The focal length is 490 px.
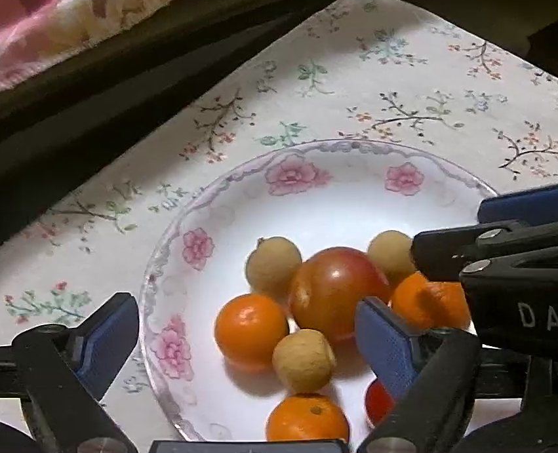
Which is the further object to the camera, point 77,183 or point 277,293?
point 77,183

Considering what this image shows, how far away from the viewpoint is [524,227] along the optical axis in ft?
0.42

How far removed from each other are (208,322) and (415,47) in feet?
0.90

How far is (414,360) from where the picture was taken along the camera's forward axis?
0.11m

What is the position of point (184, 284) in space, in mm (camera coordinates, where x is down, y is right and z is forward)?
(28, -44, 227)

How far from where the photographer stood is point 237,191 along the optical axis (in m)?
0.25

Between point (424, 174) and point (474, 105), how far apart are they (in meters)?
0.11

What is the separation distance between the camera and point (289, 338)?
0.608 ft

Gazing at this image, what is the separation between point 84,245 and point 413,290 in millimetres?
185

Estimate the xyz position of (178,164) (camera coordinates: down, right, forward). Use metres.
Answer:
(-0.039, -0.064, 0.305)

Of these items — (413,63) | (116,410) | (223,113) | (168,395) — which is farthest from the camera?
(413,63)

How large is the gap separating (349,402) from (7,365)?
150 mm

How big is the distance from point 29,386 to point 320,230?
0.19 metres

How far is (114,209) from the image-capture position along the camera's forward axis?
286 millimetres

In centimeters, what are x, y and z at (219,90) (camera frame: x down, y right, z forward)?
(-9.1, -3.9, 31.8)

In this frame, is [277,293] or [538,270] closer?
[538,270]

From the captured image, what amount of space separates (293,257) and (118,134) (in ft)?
0.54

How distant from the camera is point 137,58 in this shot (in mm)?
297

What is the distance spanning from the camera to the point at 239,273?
9.52 inches

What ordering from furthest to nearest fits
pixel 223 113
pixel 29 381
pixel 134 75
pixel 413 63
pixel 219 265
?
pixel 413 63, pixel 223 113, pixel 134 75, pixel 219 265, pixel 29 381

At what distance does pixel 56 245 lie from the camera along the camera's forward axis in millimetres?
271

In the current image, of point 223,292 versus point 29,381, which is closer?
point 29,381

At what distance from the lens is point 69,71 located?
0.912ft
